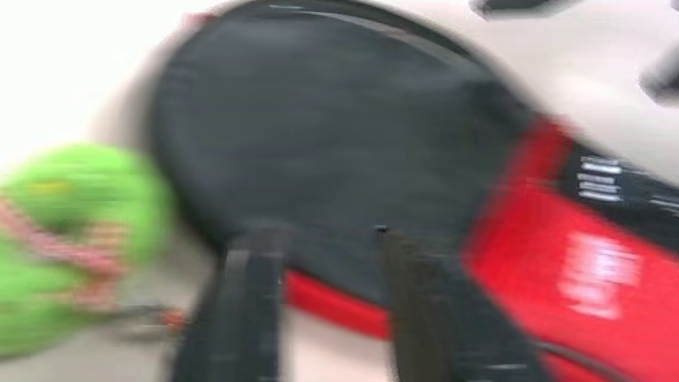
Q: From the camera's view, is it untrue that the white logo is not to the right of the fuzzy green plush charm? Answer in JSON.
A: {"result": "yes"}
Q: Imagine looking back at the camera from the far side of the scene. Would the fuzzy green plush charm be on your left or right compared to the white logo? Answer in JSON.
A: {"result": "right"}
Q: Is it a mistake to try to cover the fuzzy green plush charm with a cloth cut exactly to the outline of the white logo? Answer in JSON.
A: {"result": "yes"}
